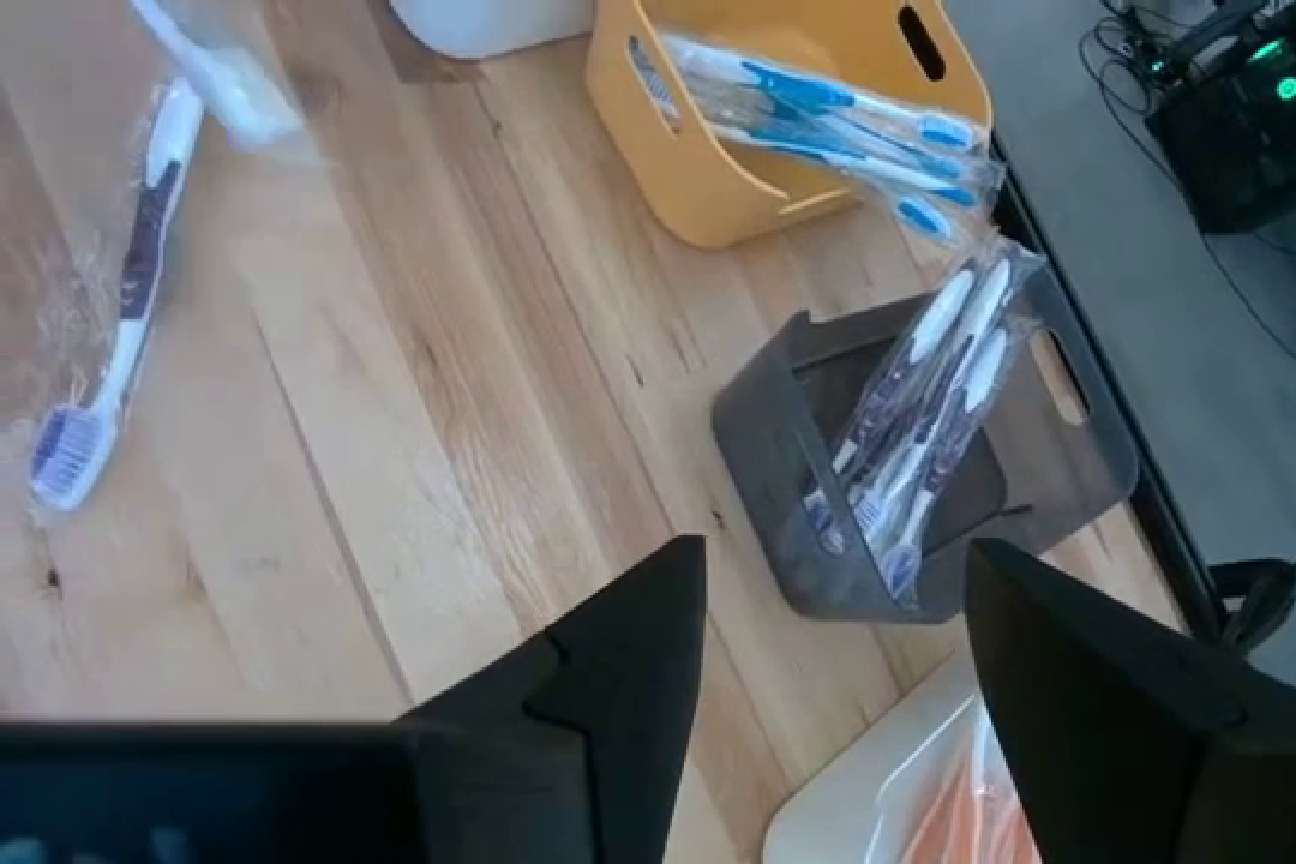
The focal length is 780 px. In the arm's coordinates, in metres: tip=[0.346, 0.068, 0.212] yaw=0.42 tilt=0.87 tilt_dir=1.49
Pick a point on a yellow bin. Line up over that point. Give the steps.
Yellow bin: pixel (728, 193)
Where the gripper would land: (496, 675)
Error right in the image ≈ 0.061 m
Error up in the image ≈ 0.203 m
Image right, in the arm's axes = (cos(yaw), sin(yaw)) = (cos(0.42), sin(0.42)) = (0.913, 0.408)
Image up, in the arm's axes = (-sin(yaw), cos(yaw)) = (-0.408, 0.913)
Move = error right × image right + error up × image up = 0.061 × (0.913, 0.408) + 0.203 × (-0.408, 0.913) = (-0.027, 0.210) m
New position = tip + move = (0.346, 0.068) + (-0.027, 0.210) = (0.319, 0.278) m
Distance to move = √((-0.027)² + 0.210²) = 0.212 m
Already lined up (within 0.02 m)? 0.212 ≥ 0.02, so no
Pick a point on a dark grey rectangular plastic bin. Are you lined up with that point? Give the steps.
Dark grey rectangular plastic bin: pixel (1047, 469)
Where the gripper would land: (496, 675)
Error right in the image ≈ 0.283 m
Error up in the image ≈ 0.121 m
Image right, in the arm's axes = (cos(yaw), sin(yaw)) = (cos(0.42), sin(0.42)) = (0.913, 0.408)
Image up, in the arm's axes = (-sin(yaw), cos(yaw)) = (-0.408, 0.913)
Move = error right × image right + error up × image up = 0.283 × (0.913, 0.408) + 0.121 × (-0.408, 0.913) = (0.209, 0.226) m
New position = tip + move = (0.346, 0.068) + (0.209, 0.226) = (0.555, 0.294) m
Distance to move = √(0.209² + 0.226²) = 0.308 m
Lined up (within 0.02 m)? 0.308 ≥ 0.02, so no
